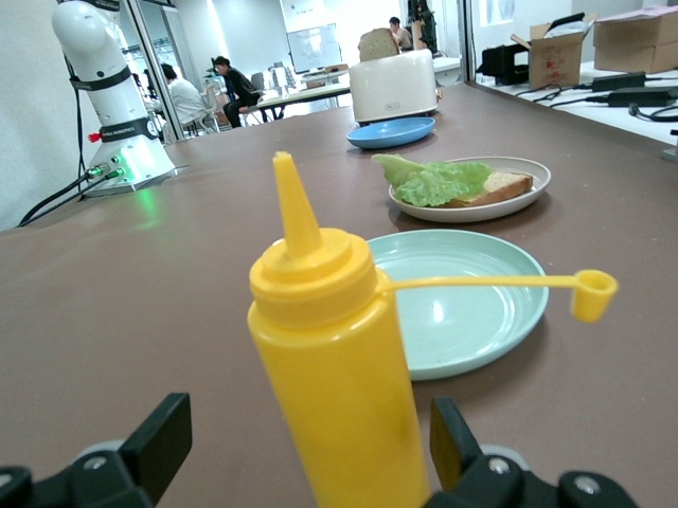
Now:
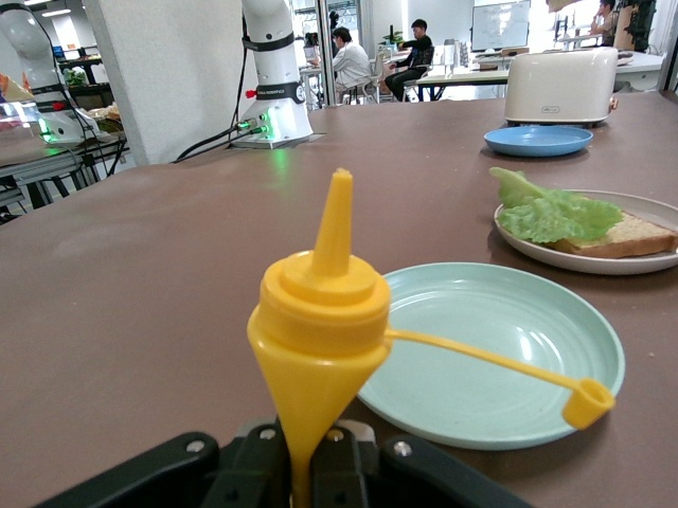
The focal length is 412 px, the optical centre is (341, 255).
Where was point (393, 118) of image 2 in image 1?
[251, 139]
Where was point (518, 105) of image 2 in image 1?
[364, 107]
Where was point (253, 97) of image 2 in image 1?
[99, 141]
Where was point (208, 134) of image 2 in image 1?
[49, 191]
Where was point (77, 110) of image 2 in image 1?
out of view
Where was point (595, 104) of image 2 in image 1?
[425, 96]
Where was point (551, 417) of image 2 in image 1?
[510, 328]
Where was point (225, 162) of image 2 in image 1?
[85, 214]
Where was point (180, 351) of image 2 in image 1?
[133, 402]
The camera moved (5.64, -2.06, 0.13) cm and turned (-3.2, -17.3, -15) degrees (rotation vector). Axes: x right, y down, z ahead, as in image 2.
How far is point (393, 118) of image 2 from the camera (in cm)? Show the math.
Same point in image 1: (251, 139)
Lens distortion: small
Without the rotation = (251, 139) rotated by (3.2, 17.3, 15) degrees = (411, 112)
Parallax in x = 411 - 393 = 18 px
Pixels from centre = 411 - 341 = 70 px
Depth = (focal length · move right - pixels from centre · move ahead) / parallax = (412 · 5.64 - 70 · 0.13) / 18 = (2323.68 - 9.1) / 18 = 2314.58 / 18 = 128.6 cm
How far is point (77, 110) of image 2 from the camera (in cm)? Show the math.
Same point in image 1: out of view, so can't triangulate
Depth by eye ≈ 152.0 cm
